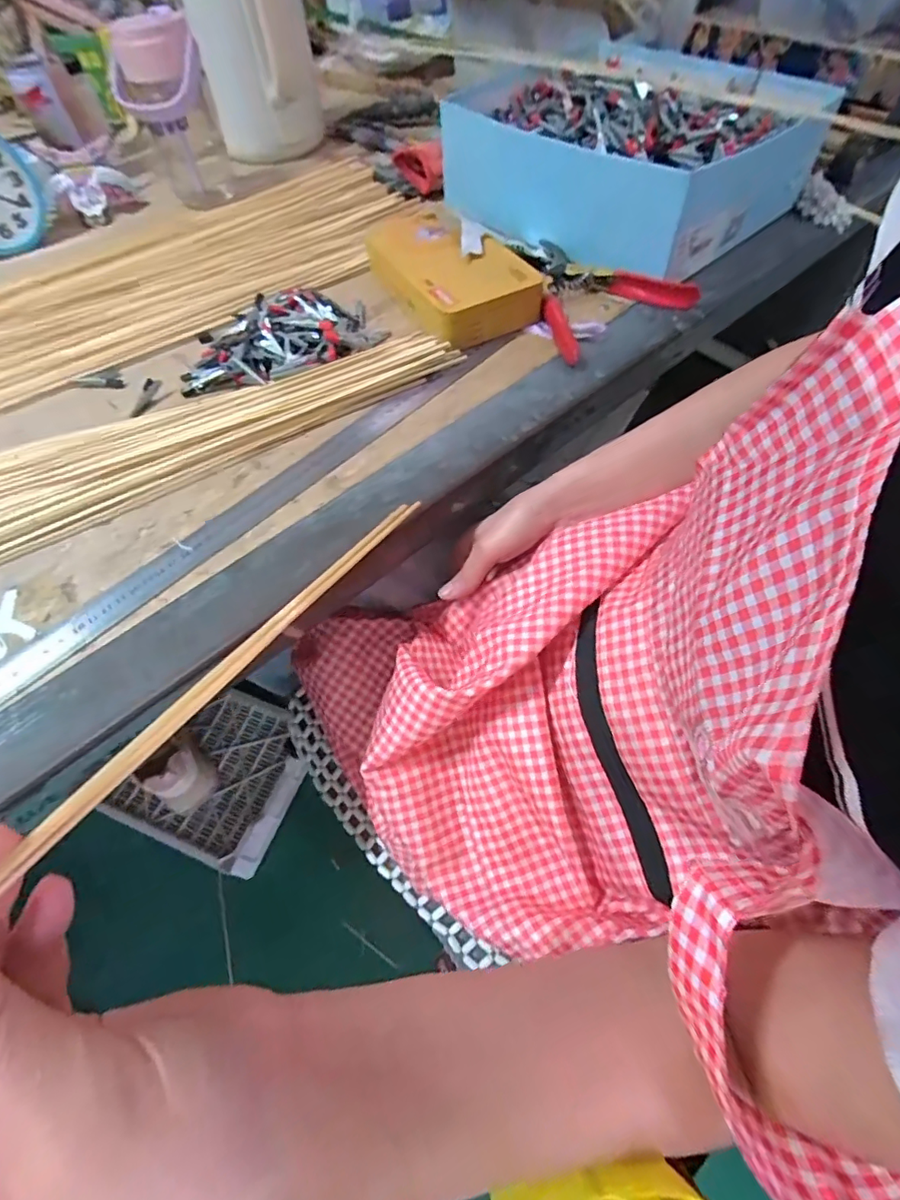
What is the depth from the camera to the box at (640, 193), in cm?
57.9
